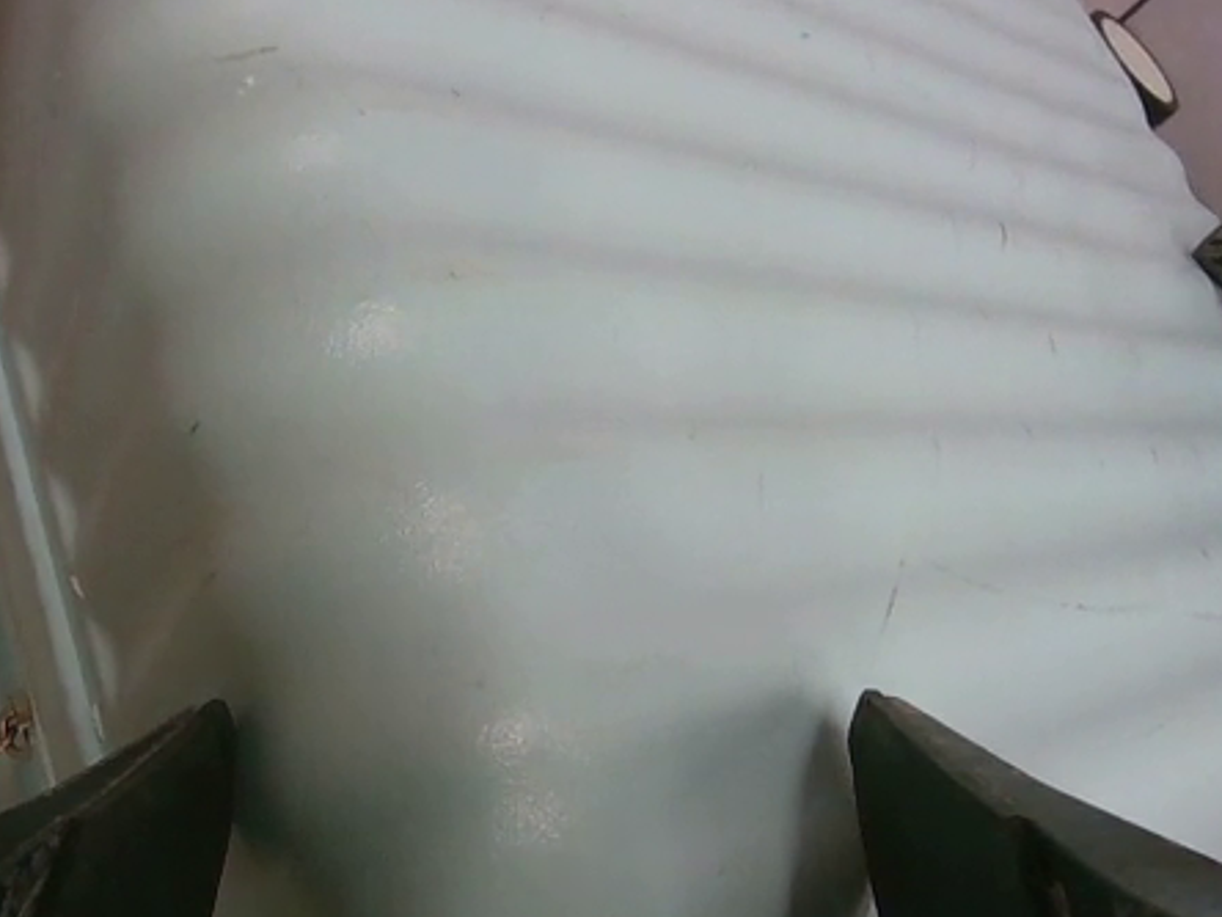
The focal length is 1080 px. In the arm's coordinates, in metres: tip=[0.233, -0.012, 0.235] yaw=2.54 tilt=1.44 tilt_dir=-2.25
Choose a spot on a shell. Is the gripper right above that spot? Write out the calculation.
Shell: pixel (576, 480)
Going straight down, the gripper lands at: (550, 727)
Gap right in the image ≈ -0.010 m (as if seen from straight overhead; perspective puts the point's pixel right of the landing spot)
Gap up in the image ≈ 0.023 m
Image right, in the arm's axes = (cos(yaw), sin(yaw)) = (cos(2.54), sin(2.54)) = (-0.824, 0.566)
Image up, in the arm's axes = (-sin(yaw), cos(yaw)) = (-0.566, -0.824)
Move = gap right × image right + gap up × image up = -0.010 × (-0.824, 0.566) + 0.023 × (-0.566, -0.824) = (-0.005, -0.025) m
Target = tip + move = (0.233, -0.012) + (-0.005, -0.025) = (0.228, -0.037) m
Distance to move = √((-0.005)² + (-0.025)²) = 0.025 m
Lined up (within 0.02 m)? 0.025 ≥ 0.02, so no
